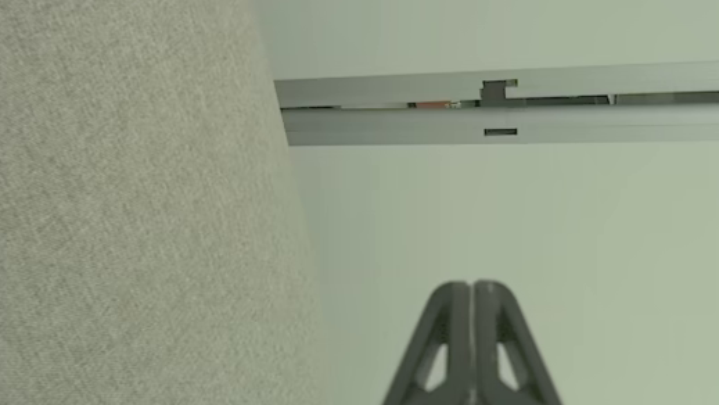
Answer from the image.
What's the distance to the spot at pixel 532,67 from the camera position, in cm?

about 66.5 cm

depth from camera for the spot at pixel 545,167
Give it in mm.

about 711 mm

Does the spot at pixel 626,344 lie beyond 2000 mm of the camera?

no

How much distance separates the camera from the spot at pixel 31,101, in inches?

about 8.3 in

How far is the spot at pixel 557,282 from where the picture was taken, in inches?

about 30.5 in

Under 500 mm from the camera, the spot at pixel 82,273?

yes

